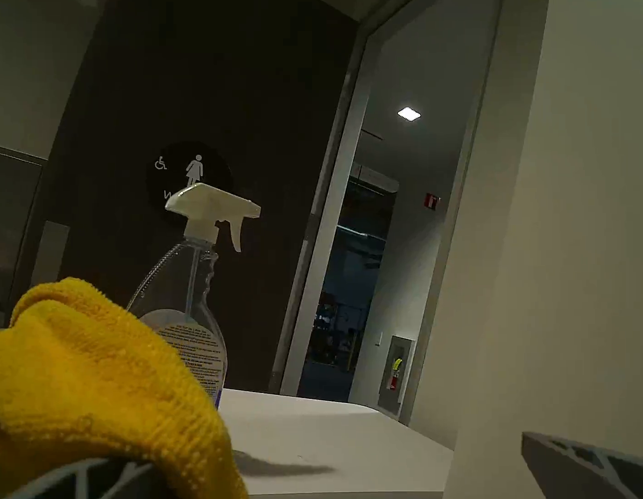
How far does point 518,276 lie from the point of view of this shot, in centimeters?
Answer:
40.4 centimeters
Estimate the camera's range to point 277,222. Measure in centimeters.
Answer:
173.0 centimeters
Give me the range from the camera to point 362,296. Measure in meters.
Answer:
4.368 meters
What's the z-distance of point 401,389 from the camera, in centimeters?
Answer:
348.0 centimeters
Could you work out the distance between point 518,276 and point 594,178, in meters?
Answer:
0.109 meters
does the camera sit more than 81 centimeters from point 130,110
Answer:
yep
